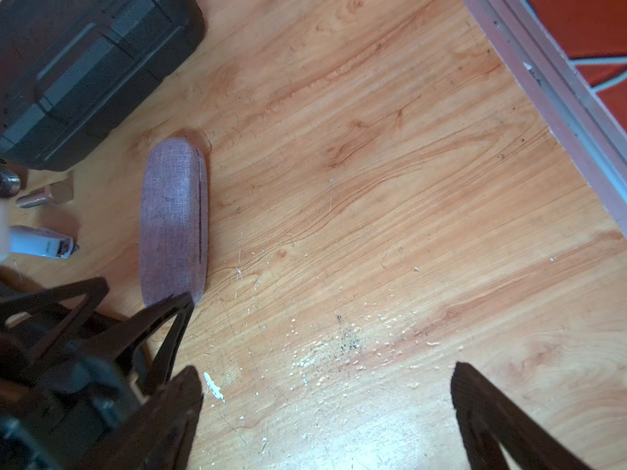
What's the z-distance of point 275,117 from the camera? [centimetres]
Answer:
Close to 27.7 centimetres.
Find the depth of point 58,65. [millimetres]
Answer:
Looks like 259 millimetres.
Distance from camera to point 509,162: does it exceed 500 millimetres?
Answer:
no
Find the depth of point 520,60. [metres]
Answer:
0.232 metres from the camera.
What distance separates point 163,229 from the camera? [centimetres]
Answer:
26.1 centimetres or so.
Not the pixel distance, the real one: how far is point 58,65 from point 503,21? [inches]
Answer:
Around 16.8 inches, point to point.
